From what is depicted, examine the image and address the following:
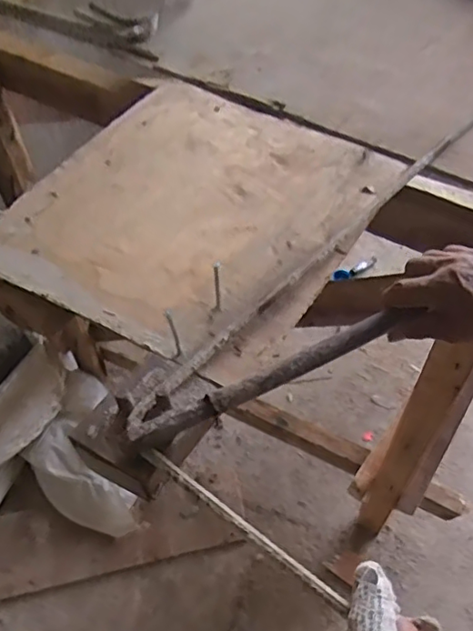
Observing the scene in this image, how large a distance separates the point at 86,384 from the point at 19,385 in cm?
14.7

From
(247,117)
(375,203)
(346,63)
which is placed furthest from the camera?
(346,63)

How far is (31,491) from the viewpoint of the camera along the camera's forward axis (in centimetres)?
143.5

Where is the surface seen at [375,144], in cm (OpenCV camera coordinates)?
(17.6, -20.4, 72.7)

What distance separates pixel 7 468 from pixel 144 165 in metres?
0.981

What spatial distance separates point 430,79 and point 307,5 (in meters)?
0.254

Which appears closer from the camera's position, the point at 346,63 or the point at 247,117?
the point at 247,117

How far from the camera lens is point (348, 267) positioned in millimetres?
1956

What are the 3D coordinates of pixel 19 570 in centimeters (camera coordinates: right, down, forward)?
(-48.4, 58.9, 132.8)

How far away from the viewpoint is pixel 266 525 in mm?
1350

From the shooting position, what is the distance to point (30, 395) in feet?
4.789

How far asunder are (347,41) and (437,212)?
12.90 inches

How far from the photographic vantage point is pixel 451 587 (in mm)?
1209

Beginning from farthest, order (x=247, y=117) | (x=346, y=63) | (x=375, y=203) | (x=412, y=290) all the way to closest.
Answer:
(x=346, y=63) → (x=247, y=117) → (x=375, y=203) → (x=412, y=290)

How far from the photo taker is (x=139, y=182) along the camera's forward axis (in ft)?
2.285

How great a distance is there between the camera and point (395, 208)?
751mm

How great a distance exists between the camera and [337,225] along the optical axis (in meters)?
0.647

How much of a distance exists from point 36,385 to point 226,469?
0.498m

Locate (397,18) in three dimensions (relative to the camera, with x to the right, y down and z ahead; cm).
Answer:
(26.0, -45.1, 95.3)

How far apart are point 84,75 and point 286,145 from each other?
0.383 metres

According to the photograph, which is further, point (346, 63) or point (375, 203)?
point (346, 63)

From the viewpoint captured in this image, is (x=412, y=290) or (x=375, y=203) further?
(x=375, y=203)

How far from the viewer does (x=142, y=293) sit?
0.594 meters
